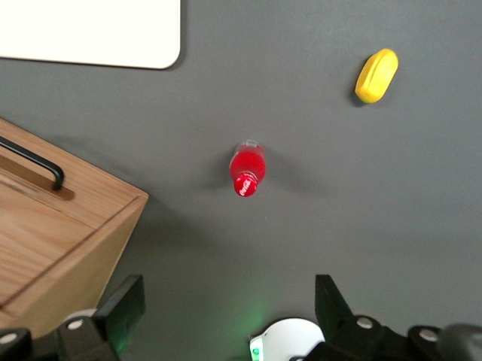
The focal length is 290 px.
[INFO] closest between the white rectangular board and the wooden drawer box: The wooden drawer box.
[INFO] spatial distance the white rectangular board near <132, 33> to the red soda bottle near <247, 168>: 30 cm.
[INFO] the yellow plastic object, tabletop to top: 5 cm.
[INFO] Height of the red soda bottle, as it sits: 18 cm.
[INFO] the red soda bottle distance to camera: 37 cm.
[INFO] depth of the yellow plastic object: 43 cm.
